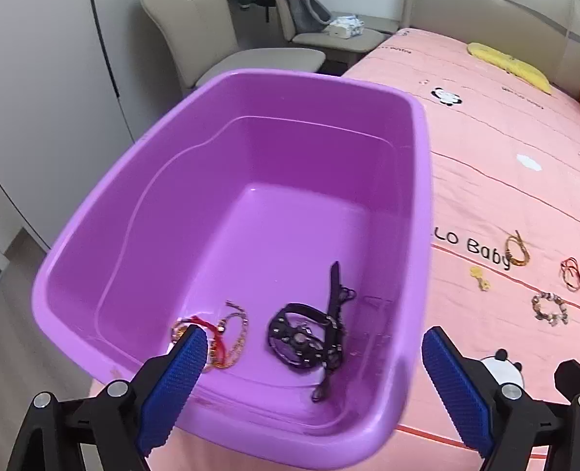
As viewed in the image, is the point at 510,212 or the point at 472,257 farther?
the point at 510,212

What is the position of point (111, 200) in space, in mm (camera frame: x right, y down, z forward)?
(-152, -31, 221)

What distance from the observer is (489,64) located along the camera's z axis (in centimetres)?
100.5

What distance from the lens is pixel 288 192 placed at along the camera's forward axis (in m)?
0.45

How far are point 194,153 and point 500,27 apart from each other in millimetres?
1703

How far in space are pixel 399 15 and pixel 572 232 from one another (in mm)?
1699

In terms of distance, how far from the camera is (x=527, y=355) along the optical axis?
273 millimetres

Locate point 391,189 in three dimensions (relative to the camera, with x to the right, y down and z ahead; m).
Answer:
(0.111, -0.052, 0.315)

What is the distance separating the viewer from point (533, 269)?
0.35 m

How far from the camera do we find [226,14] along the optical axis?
3.044 ft

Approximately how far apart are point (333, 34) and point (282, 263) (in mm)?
1196

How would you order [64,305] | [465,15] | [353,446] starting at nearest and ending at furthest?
1. [353,446]
2. [64,305]
3. [465,15]

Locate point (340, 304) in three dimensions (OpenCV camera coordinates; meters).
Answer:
(0.059, 0.081, 0.339)

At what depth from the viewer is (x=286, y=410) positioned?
0.27 m

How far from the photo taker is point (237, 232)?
0.41 meters

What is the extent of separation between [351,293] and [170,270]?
0.700 ft

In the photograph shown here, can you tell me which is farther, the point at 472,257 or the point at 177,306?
the point at 472,257

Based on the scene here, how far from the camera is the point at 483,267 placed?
1.187ft

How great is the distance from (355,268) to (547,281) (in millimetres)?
326

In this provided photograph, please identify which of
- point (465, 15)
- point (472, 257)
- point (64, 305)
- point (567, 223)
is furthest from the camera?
point (465, 15)

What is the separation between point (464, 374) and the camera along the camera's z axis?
7.2 centimetres

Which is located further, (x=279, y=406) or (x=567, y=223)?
(x=567, y=223)

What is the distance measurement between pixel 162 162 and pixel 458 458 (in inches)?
17.26
